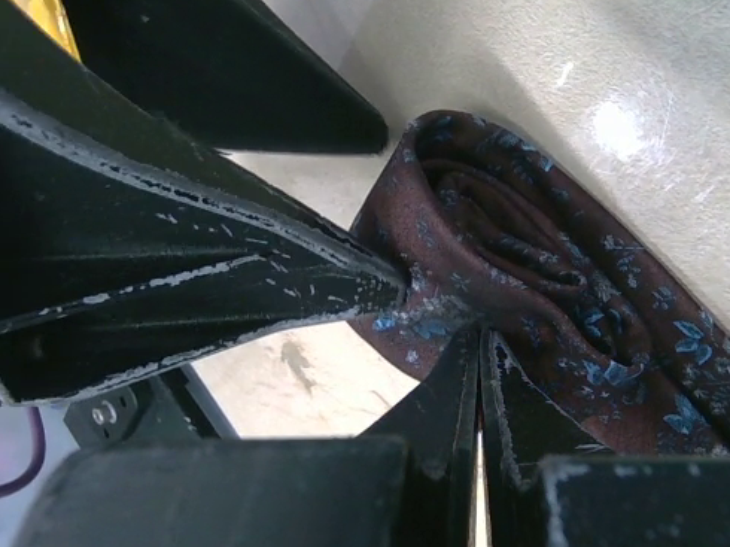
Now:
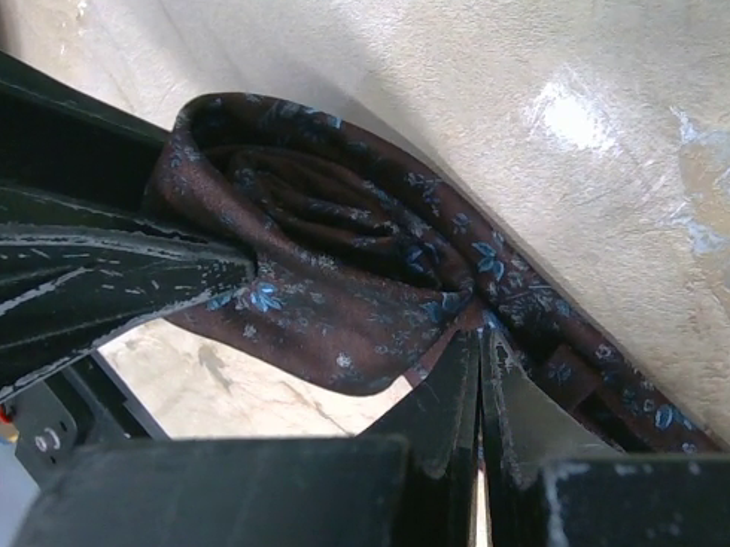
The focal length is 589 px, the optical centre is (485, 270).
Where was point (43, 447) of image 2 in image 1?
[100, 420]
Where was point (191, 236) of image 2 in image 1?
[359, 245]
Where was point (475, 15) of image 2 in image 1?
[682, 36]
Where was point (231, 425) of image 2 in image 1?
[306, 426]
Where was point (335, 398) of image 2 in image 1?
hidden
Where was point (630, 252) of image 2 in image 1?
out of view
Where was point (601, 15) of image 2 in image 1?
out of view
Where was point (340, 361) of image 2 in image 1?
hidden
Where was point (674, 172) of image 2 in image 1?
out of view
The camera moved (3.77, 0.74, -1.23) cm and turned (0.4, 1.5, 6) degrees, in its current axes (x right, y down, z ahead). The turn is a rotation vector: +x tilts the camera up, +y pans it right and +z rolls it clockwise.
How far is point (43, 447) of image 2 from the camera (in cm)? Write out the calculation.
In image 1: (100, 420)
Lens distortion: small
Corrected for the turn = (100, 420) rotated by (-0.4, -1.5, -6) degrees = (95, 468)
Disparity in x = 95 − 43 = 52 px
Pixels from centre = 95 − 485 = -390 px
Depth = (focal length × move right − pixels from centre × move ahead) / disparity = (589 × 3.77 − (-390) × (-1.23)) / 52 = (2220.53 − 479.7) / 52 = 1740.83 / 52 = 33.5 cm
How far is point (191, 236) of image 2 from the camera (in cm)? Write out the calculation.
In image 1: (359, 245)
Lens distortion: small
Corrected for the turn = (359, 245) rotated by (-0.4, -1.5, -6) degrees = (341, 263)
Disparity in x = 341 − 191 = 150 px
Pixels from centre = 341 − 485 = -144 px
Depth = (focal length × move right − pixels from centre × move ahead) / disparity = (589 × 3.77 − (-144) × (-1.23)) / 150 = (2220.53 − 177.12) / 150 = 2043.41 / 150 = 13.6 cm
